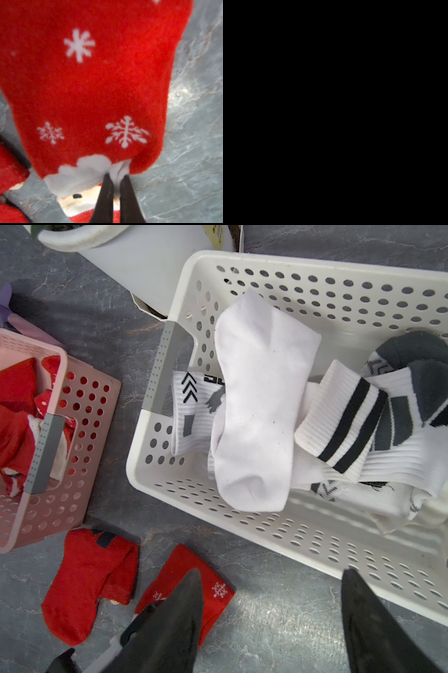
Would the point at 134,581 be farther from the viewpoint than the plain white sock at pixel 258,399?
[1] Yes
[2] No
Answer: 1
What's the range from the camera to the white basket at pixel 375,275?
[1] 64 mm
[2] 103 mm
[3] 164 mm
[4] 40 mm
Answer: 3
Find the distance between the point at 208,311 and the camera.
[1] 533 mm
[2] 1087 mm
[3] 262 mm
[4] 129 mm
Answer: 3
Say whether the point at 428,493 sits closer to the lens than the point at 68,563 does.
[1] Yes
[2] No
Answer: 1
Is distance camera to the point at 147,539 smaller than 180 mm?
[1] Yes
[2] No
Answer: 2
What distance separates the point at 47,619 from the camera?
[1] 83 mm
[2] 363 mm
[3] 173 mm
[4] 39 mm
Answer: 2
